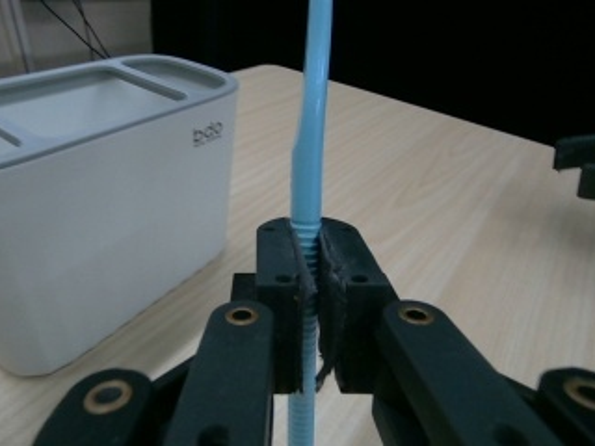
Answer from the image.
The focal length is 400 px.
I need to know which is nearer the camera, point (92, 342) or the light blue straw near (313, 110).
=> The light blue straw near (313, 110), it seems.
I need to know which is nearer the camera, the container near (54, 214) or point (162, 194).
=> The container near (54, 214), it seems.
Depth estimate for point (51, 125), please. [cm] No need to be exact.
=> Its depth is about 19 cm.
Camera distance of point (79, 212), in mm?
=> I'd estimate 149 mm.
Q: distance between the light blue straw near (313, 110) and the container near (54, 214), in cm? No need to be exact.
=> I get 10 cm.
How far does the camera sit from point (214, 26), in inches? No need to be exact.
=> It's about 49 in away.
